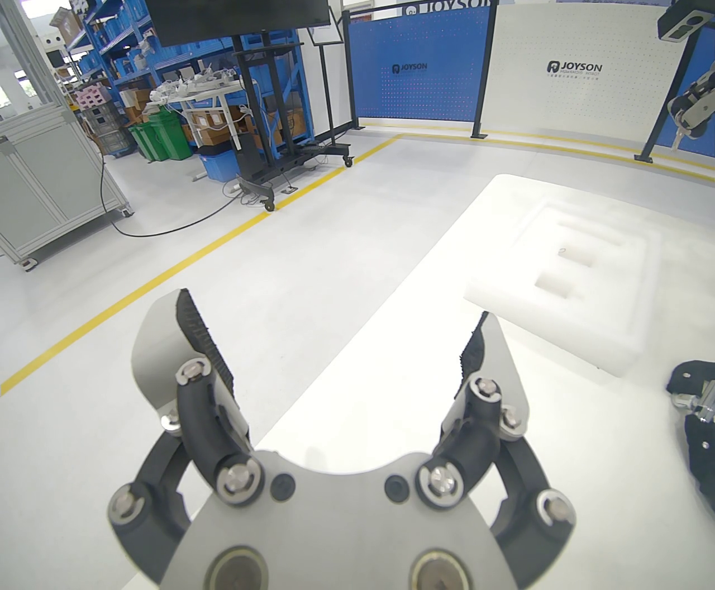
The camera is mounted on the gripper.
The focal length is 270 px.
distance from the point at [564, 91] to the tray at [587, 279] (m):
2.9
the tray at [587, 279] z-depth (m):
0.3
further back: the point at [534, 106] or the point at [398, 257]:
point at [534, 106]
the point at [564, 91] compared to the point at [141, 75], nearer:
point at [564, 91]
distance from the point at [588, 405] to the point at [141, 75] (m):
4.4
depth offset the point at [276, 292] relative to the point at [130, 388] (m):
0.3
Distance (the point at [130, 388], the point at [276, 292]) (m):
0.7
